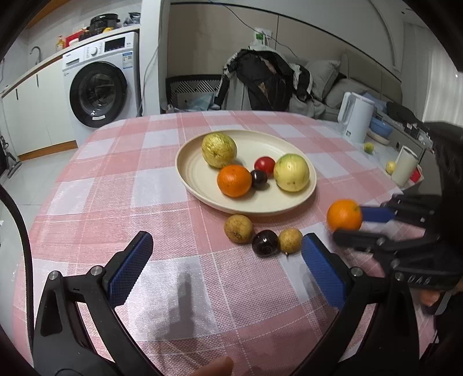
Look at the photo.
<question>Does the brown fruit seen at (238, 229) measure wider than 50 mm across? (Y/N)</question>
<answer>N</answer>
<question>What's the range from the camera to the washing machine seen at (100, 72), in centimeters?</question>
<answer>75.5</answer>
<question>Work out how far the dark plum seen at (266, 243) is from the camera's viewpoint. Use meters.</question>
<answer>0.148</answer>
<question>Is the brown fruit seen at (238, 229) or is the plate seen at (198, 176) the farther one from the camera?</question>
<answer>plate</answer>
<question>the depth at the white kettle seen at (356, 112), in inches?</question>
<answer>23.8</answer>
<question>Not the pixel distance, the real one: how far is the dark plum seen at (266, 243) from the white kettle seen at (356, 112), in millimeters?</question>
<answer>802</answer>
